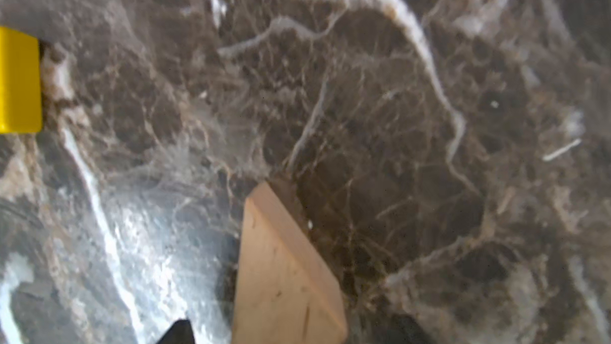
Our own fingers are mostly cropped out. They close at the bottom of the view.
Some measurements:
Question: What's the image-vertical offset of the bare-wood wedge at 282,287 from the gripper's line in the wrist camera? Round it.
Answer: In the wrist view, the vertical jog that puts the tool tip in line with the bare-wood wedge at 282,287 is 2 cm up.

